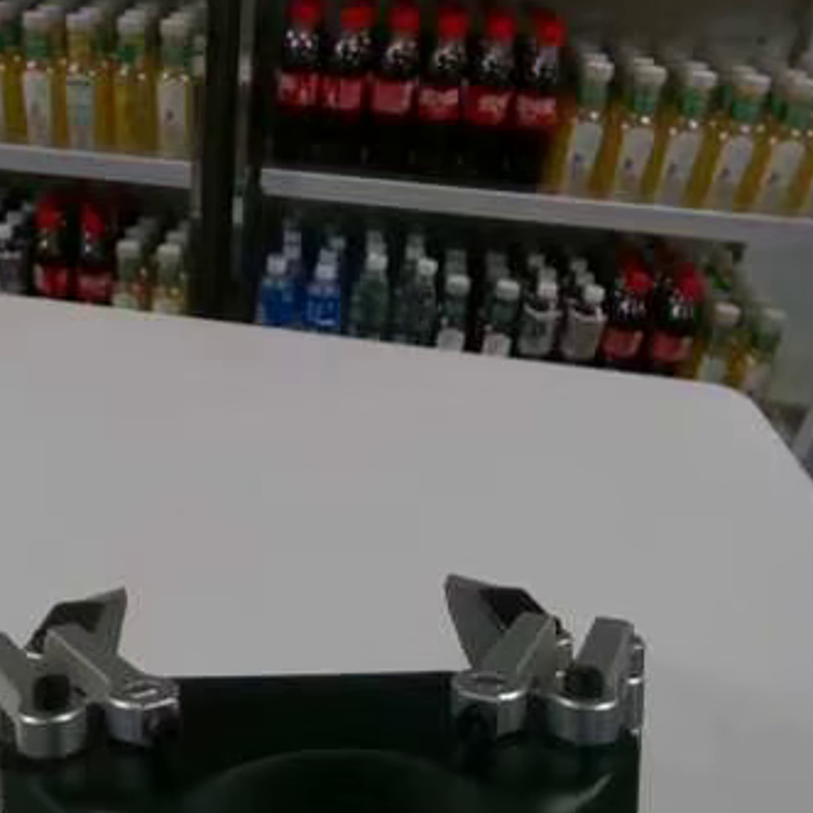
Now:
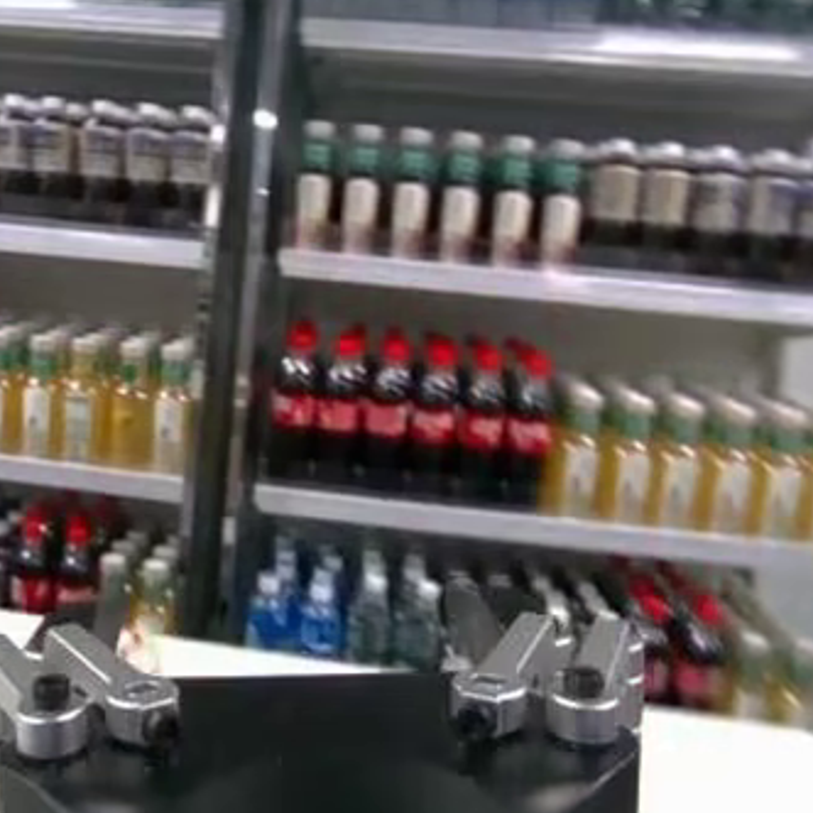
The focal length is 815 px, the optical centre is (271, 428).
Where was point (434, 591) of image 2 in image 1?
[432, 267]
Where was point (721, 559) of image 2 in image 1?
[711, 234]
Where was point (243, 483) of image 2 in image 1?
[250, 166]
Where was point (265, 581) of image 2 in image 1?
[273, 263]
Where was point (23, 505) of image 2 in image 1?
[34, 196]
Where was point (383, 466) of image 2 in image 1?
[388, 146]
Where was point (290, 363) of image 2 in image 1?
[294, 37]
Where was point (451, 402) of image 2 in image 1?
[459, 77]
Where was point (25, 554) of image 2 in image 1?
[43, 244]
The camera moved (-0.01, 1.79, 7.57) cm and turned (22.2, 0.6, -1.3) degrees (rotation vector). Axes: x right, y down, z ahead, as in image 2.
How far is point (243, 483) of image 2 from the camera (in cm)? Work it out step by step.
In image 1: (250, 166)
Lens distortion: small
Without the rotation = (250, 166) rotated by (-22.2, -0.6, 1.3) degrees = (245, 490)
Parallax in y = 490 - 483 = 7 px, too small to triangulate
Depth: about 118.2 cm
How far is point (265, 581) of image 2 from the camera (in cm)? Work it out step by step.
In image 1: (273, 263)
Lens distortion: small
Without the rotation = (273, 263) rotated by (-22.2, -0.6, 1.3) degrees = (264, 583)
Parallax in y = 583 - 581 = 2 px, too small to triangulate
Depth: about 127.1 cm
